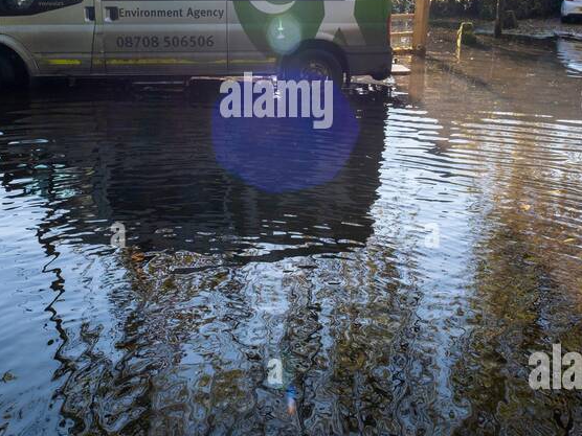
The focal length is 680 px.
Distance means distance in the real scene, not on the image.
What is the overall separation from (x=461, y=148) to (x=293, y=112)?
2.82 m

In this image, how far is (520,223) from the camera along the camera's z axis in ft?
19.0

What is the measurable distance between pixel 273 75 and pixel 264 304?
6.83 metres

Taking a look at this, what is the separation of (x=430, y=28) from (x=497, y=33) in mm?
3426

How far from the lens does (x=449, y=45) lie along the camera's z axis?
20.9m

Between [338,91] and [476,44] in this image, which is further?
[476,44]

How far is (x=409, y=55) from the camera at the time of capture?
17.7 meters

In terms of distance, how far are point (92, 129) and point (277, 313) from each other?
5359mm

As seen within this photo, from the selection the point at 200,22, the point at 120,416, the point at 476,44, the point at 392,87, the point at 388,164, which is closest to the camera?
the point at 120,416

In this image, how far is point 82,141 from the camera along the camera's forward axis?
7.97 metres

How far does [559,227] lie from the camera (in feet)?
18.9

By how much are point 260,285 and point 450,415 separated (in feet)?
5.32

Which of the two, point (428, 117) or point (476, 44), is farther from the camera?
point (476, 44)

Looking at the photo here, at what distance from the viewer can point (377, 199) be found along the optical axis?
249 inches

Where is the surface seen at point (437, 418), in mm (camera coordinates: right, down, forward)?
(657, 893, 3205)

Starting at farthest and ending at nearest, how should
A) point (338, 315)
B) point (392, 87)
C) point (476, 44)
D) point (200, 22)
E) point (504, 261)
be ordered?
point (476, 44) → point (392, 87) → point (200, 22) → point (504, 261) → point (338, 315)

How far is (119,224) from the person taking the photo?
18.0 ft

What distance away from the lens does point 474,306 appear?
169 inches

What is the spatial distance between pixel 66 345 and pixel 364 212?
299 cm

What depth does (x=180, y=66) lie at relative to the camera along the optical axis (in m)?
10.1

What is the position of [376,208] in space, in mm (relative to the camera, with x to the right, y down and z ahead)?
(750, -99, 6059)

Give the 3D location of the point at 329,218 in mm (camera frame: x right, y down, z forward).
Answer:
(320, -15, 5783)

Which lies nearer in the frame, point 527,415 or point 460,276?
point 527,415
